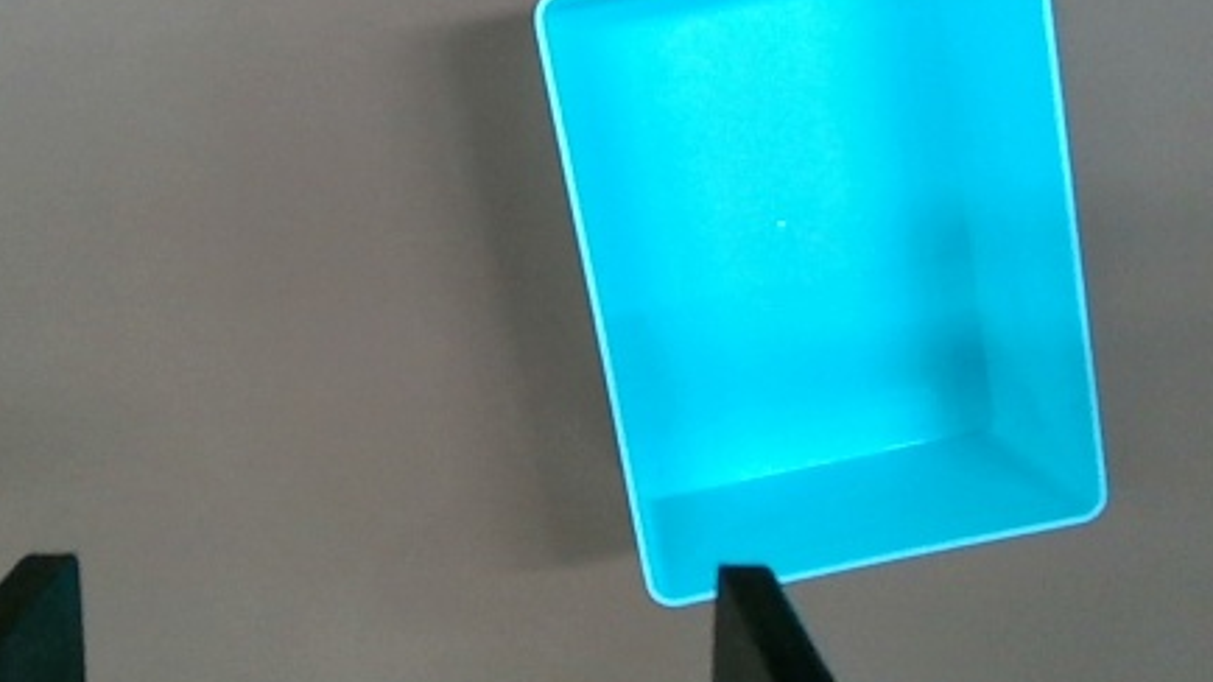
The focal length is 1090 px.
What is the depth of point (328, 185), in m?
0.618
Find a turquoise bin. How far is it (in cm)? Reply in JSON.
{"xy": [817, 138], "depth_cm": 61.4}
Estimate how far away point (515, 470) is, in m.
0.646
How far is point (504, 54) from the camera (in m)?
0.607
